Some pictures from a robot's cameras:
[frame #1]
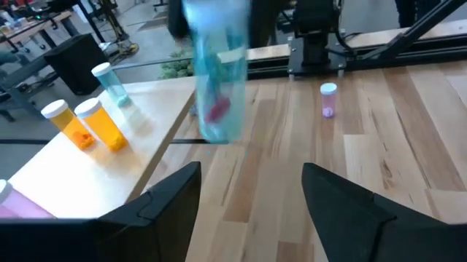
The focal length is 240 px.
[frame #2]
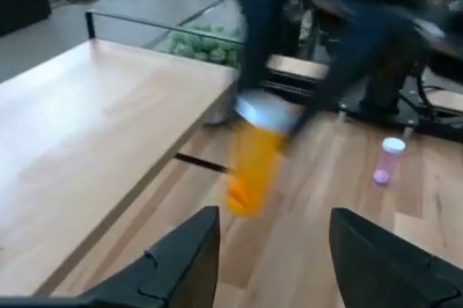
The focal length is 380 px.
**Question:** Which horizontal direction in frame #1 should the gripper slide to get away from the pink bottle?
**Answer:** left

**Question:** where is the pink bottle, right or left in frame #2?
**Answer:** right

